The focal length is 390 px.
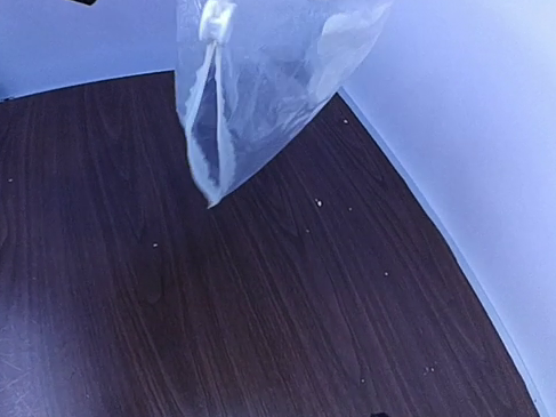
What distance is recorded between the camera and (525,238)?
1.524ft

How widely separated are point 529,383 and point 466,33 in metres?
0.524

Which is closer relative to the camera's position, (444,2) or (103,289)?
(103,289)

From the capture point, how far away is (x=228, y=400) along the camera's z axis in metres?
0.366

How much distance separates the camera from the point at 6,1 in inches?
18.51

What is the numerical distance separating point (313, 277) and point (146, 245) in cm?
21.1

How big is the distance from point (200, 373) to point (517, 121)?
1.664 feet

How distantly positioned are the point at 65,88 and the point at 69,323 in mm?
437

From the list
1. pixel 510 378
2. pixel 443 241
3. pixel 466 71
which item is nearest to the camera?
pixel 510 378

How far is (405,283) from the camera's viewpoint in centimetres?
50.6

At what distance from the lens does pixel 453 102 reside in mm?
544

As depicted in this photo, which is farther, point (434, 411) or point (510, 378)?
point (510, 378)

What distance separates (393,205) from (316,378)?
305 millimetres

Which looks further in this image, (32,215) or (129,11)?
(129,11)

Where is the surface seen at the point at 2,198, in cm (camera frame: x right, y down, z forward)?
(-37.9, -1.9, 44.1)

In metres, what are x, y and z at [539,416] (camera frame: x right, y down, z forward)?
(0.384, 0.293, 0.416)

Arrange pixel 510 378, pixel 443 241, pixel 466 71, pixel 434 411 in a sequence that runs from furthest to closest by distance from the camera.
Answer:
pixel 443 241 > pixel 466 71 > pixel 510 378 > pixel 434 411

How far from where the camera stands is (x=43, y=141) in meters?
0.517

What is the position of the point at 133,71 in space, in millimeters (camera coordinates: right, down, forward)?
(-283, -274, 698)

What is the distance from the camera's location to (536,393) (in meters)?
0.442

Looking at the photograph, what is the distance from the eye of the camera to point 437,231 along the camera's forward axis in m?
0.581

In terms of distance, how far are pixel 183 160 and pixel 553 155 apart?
1.676ft

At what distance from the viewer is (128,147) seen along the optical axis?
1.782 feet
